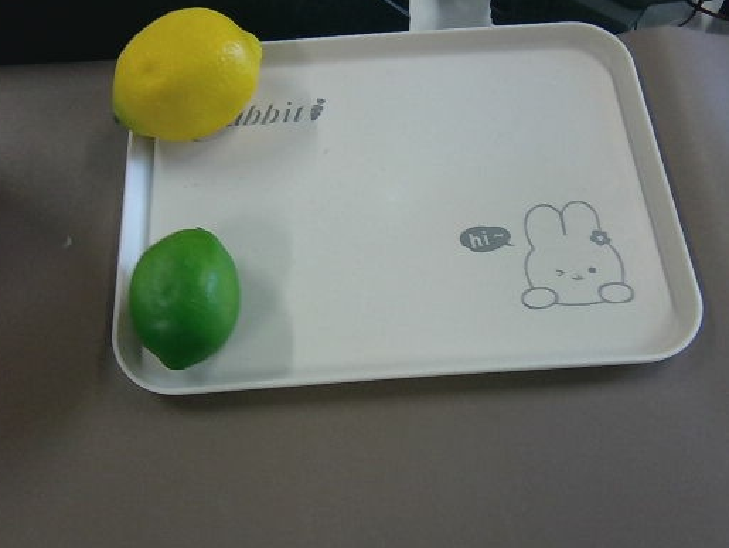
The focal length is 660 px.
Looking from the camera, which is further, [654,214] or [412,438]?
[654,214]

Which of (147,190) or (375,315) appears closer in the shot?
(375,315)

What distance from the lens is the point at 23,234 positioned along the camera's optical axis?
1.260 feet

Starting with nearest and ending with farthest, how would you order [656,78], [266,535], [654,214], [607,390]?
1. [266,535]
2. [607,390]
3. [654,214]
4. [656,78]

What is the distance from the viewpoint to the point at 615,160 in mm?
389

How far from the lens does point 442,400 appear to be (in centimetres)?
33.7

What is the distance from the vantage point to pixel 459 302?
1.170 feet

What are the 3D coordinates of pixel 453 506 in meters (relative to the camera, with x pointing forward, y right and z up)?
(0.316, 0.043, -0.112)

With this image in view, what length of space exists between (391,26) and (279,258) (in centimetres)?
18.0

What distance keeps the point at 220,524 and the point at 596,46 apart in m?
0.358

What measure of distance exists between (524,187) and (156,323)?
0.217 m

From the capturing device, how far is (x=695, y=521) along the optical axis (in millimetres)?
309

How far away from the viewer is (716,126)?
0.397 meters

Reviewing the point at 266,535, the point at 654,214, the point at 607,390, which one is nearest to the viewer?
the point at 266,535

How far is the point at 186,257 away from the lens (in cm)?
32.2

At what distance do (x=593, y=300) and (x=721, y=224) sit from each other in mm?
90

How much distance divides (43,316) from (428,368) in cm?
21.3

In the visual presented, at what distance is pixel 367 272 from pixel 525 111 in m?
0.144

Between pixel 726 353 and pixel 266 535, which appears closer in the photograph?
pixel 266 535

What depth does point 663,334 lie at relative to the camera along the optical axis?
34.4cm

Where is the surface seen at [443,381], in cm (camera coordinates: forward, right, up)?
(34.1, 4.1, -5.6)

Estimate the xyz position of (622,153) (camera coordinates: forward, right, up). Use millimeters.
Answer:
(391, 152, 71)

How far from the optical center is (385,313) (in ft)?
1.166
